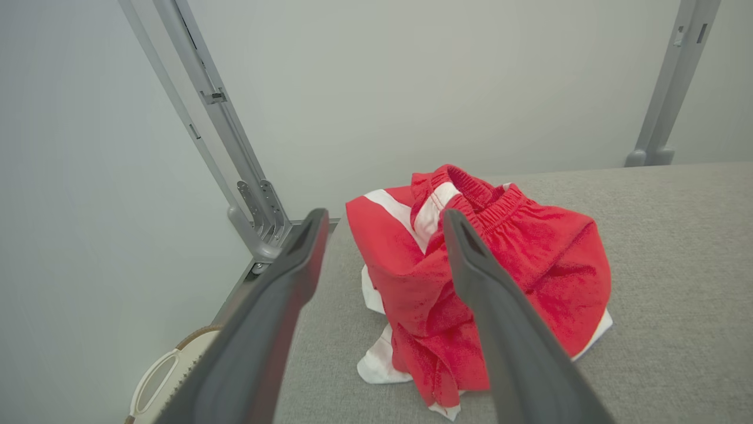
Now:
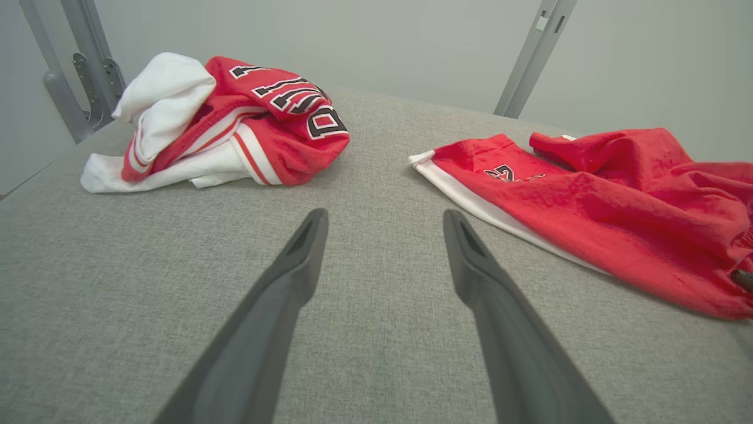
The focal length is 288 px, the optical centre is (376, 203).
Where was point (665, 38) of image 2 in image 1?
out of view
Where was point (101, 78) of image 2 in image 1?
[259, 196]
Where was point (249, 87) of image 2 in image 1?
hidden
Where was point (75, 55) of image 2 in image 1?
[238, 183]
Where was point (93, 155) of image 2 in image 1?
[367, 352]
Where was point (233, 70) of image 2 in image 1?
hidden
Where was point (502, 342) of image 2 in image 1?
on the gripper
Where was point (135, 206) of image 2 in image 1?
[415, 397]
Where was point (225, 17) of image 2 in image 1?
[349, 126]
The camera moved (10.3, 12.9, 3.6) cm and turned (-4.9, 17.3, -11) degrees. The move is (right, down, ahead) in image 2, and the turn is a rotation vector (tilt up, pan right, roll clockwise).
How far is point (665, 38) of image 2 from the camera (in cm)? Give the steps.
In image 1: out of view, so can't triangulate
Depth by eye ≈ 62.1 cm
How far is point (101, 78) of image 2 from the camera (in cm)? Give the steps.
In image 1: (259, 196)
Lens distortion: too large to triangulate
Depth by eye ≈ 67.5 cm
